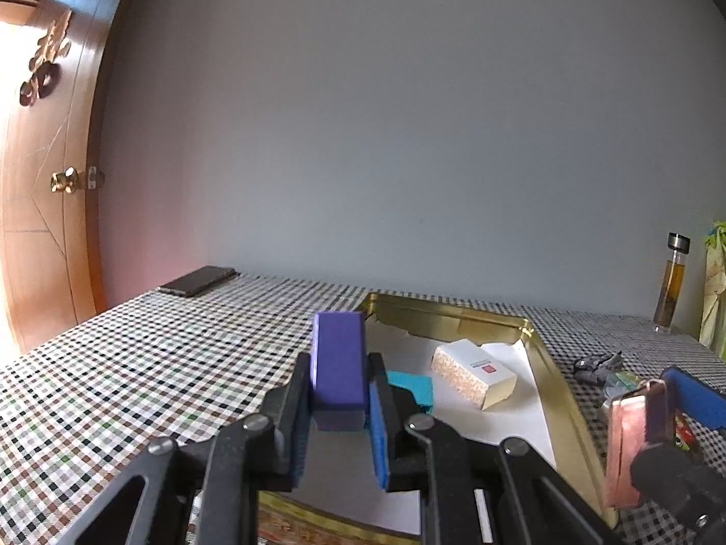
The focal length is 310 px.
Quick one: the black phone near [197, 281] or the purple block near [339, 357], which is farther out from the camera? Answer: The black phone.
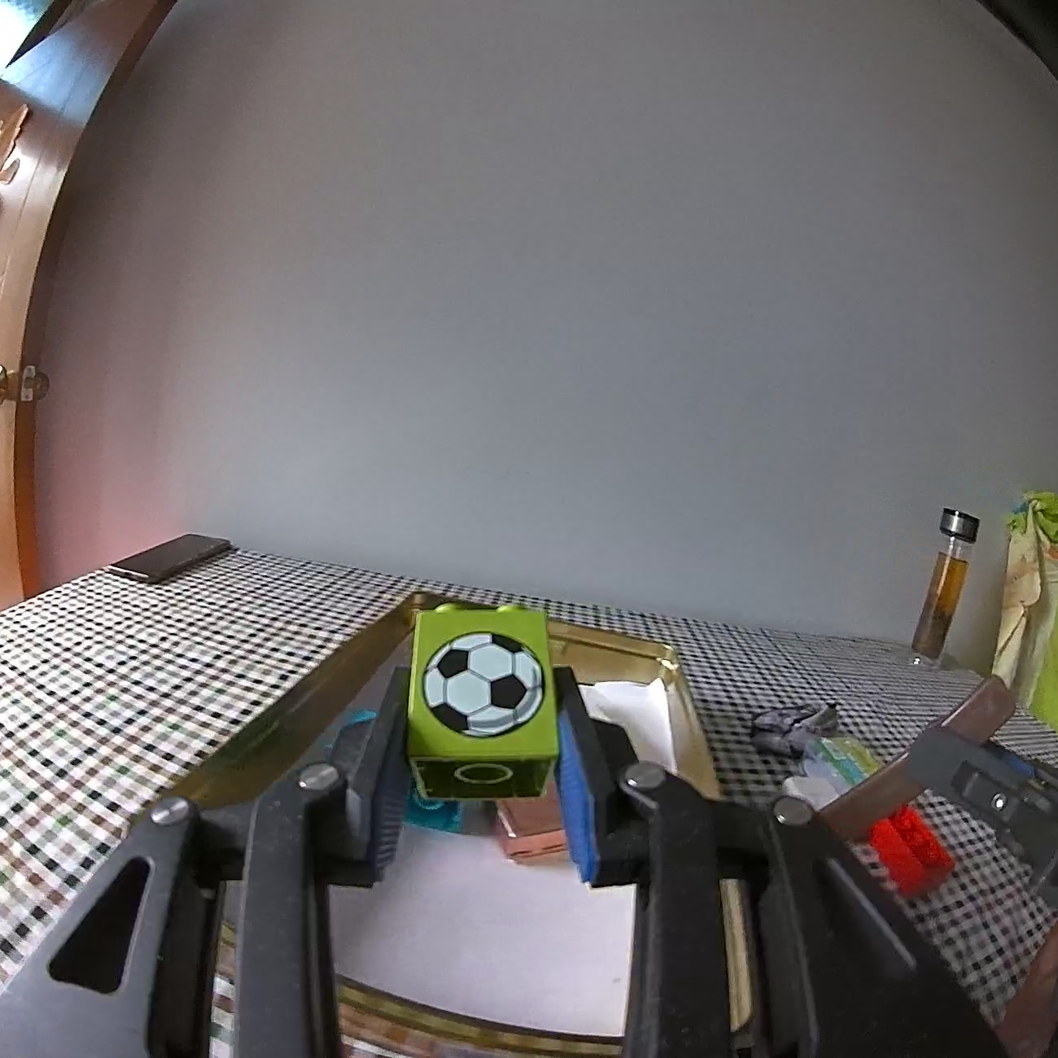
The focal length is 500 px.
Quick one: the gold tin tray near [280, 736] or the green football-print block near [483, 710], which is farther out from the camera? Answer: The gold tin tray.
